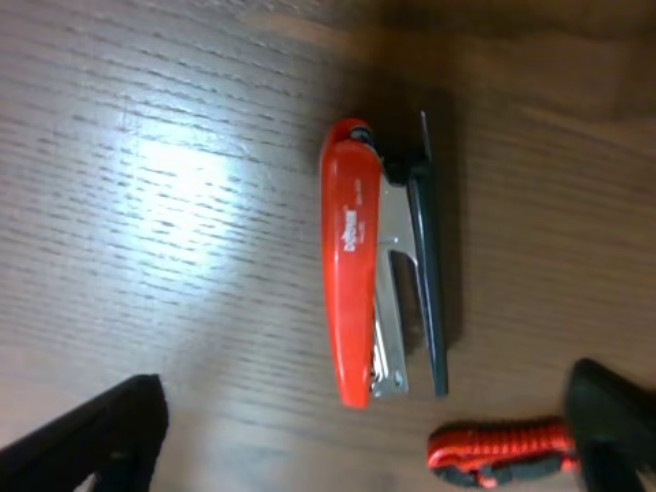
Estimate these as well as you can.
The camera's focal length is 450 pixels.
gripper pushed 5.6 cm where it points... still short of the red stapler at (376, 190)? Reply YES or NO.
NO
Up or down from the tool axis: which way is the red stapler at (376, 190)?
up
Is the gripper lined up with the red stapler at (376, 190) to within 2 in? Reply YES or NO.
YES
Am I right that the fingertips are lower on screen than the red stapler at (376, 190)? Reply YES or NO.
YES
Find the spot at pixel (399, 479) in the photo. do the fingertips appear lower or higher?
higher
